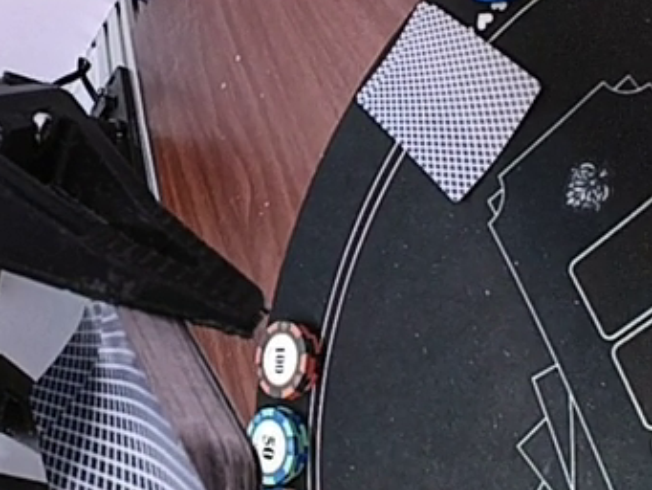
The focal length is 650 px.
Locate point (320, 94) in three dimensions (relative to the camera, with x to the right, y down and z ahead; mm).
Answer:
(-3, -85, 361)

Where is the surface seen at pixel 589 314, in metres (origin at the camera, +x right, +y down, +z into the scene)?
(0.095, 0.026, 0.221)

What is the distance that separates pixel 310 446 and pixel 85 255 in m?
0.23

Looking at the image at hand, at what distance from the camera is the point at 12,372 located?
17.2 cm

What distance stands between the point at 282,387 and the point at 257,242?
9.6cm

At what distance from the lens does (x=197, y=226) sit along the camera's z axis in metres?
0.43

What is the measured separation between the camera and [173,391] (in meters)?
0.10

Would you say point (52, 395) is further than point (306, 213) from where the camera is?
No

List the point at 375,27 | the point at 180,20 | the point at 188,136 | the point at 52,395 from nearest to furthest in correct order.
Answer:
1. the point at 52,395
2. the point at 375,27
3. the point at 188,136
4. the point at 180,20

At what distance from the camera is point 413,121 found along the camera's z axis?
30.0 cm

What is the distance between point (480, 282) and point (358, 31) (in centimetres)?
16.4

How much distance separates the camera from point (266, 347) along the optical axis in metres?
0.34

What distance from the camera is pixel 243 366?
36.7cm

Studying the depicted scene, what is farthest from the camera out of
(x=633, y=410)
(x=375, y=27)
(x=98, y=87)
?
(x=98, y=87)

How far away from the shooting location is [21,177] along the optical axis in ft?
0.35

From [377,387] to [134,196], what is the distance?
18.1cm

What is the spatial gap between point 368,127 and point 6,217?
24.0 centimetres

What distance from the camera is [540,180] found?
24.6 centimetres

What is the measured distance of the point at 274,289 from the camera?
35.9 centimetres

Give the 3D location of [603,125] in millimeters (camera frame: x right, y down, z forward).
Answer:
(106, -44, 229)

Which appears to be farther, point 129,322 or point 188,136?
point 188,136

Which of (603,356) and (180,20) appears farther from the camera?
(180,20)

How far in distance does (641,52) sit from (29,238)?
0.22 meters
